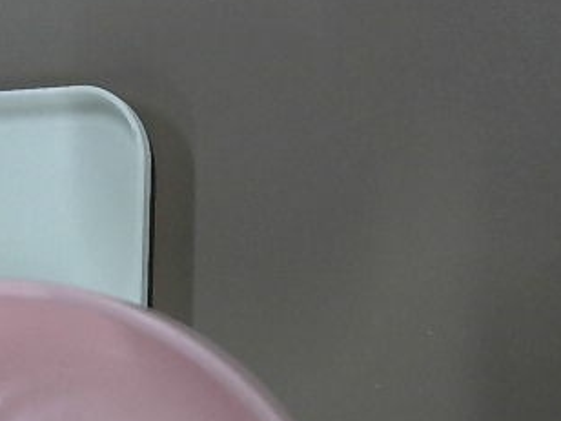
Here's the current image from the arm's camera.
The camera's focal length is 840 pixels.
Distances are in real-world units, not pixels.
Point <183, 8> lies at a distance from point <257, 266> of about twelve centimetres.
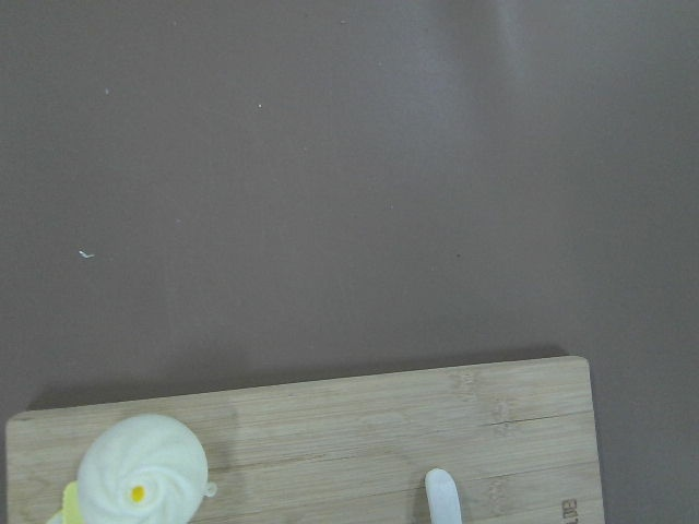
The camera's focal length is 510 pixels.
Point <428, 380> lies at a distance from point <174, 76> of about twenty-four centimetres.
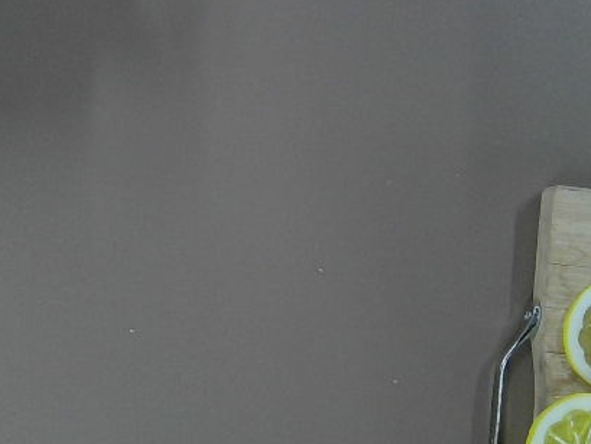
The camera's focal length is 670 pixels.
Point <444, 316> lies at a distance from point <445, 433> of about six centimetres.
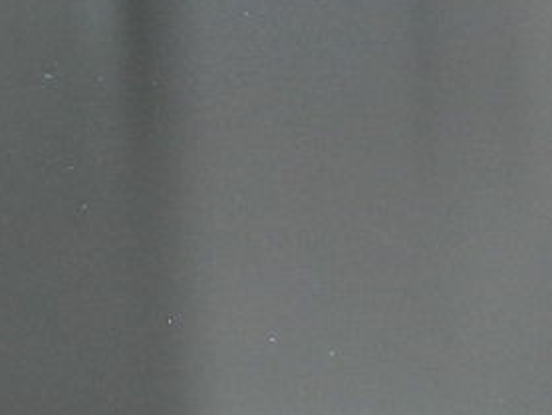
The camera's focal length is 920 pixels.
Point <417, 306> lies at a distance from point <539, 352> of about five centimetres.
